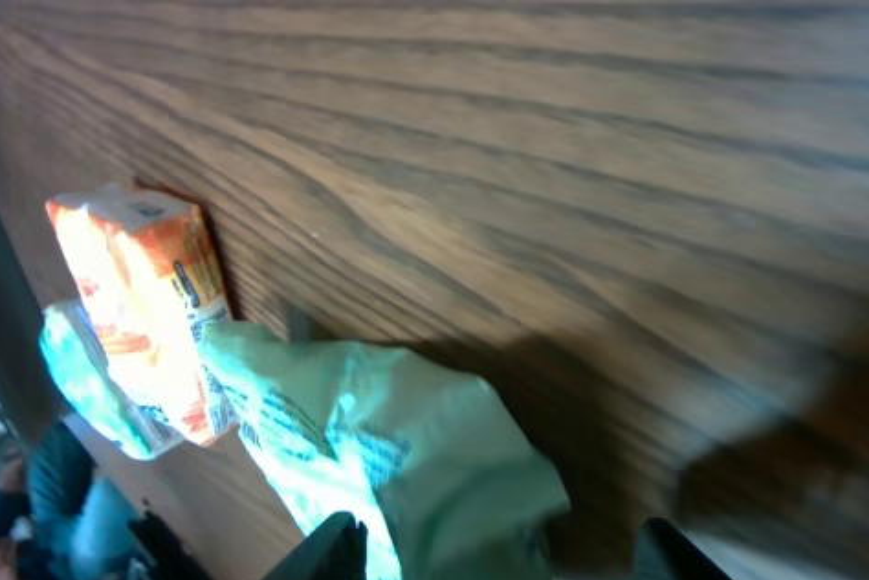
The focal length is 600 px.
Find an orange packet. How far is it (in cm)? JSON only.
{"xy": [131, 232], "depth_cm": 15.7}
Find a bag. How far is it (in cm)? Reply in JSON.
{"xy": [384, 439], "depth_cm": 10.3}
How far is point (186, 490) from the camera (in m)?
0.350
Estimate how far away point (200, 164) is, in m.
0.161
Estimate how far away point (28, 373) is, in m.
0.437
